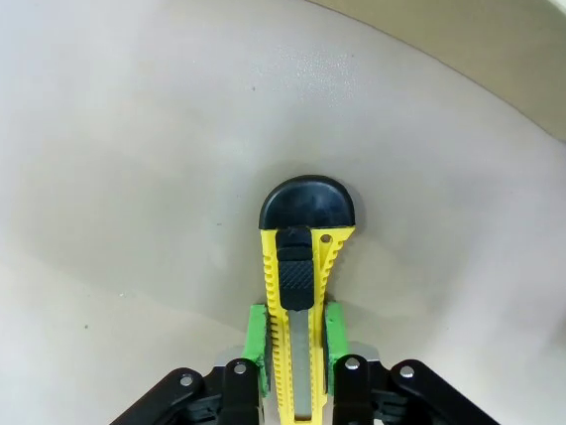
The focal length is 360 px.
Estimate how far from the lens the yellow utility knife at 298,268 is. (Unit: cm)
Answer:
approx. 12.8 cm
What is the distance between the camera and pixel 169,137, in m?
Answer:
approx. 0.139 m
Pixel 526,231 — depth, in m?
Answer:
approx. 0.146 m
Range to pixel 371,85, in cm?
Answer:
approx. 13.2 cm
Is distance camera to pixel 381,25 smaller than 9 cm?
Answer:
no
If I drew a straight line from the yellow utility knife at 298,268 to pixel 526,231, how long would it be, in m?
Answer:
approx. 0.115 m
